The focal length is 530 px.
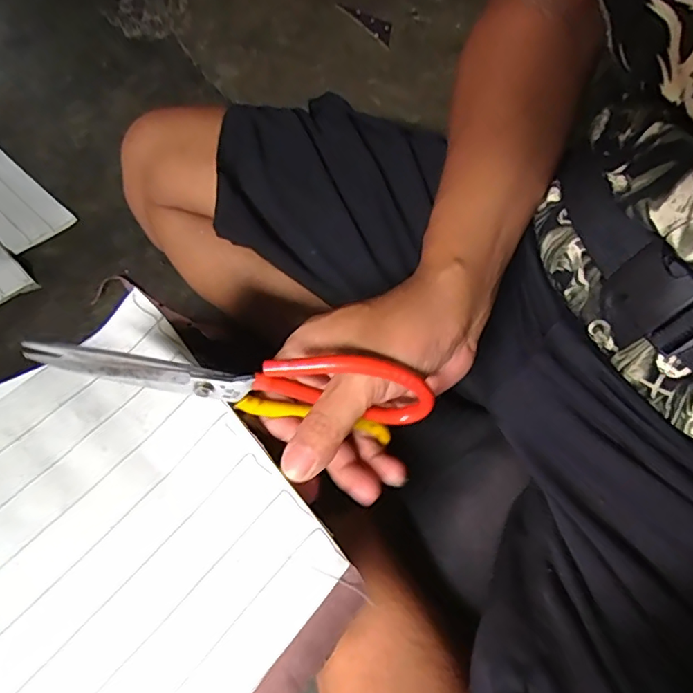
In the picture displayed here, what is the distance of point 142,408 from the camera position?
1.005 feet

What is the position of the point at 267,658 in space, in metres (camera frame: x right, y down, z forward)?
(-0.038, 0.150, 0.254)

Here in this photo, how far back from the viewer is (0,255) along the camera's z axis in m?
0.562

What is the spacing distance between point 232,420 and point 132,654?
0.121m

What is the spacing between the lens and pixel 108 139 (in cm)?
68.4

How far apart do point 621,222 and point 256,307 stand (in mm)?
279

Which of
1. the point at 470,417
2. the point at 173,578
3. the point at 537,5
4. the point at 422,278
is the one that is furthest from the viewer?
the point at 470,417

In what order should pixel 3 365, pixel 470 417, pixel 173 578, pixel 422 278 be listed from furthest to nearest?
pixel 3 365
pixel 470 417
pixel 422 278
pixel 173 578

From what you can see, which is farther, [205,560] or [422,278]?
[422,278]

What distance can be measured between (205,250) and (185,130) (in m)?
0.107

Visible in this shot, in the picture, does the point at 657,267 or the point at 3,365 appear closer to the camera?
the point at 657,267

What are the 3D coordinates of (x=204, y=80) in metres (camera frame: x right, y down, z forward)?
(-0.203, -0.378, 0.760)

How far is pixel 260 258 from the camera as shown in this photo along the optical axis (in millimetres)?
446

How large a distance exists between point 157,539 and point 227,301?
0.238 meters

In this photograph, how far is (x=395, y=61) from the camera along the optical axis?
81.7cm

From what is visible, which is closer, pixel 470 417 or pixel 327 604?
pixel 327 604

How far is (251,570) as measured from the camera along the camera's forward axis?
0.270m

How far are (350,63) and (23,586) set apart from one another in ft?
2.575

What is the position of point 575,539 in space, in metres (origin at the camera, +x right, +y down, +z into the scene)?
(0.138, 0.117, 0.324)

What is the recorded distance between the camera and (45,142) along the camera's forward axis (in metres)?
0.675

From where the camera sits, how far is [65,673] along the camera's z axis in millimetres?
241

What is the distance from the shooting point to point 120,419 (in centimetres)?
30.3

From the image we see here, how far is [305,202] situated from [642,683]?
0.370 meters
